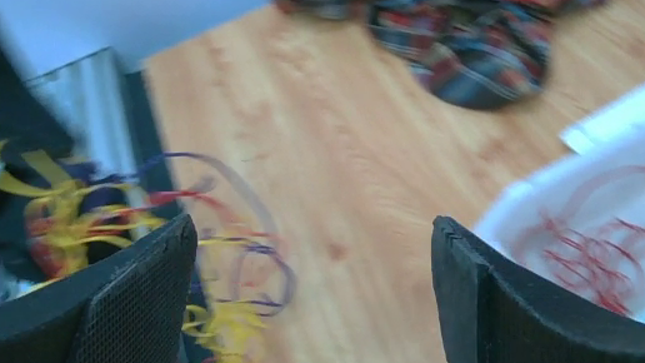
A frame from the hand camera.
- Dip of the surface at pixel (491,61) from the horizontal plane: 14 degrees
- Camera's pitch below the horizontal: 56 degrees
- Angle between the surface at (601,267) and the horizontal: 0 degrees
